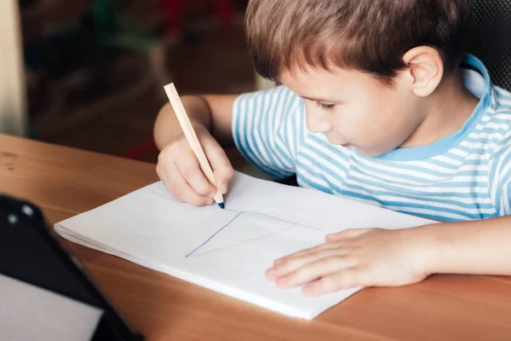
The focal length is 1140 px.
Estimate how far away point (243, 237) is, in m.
1.201
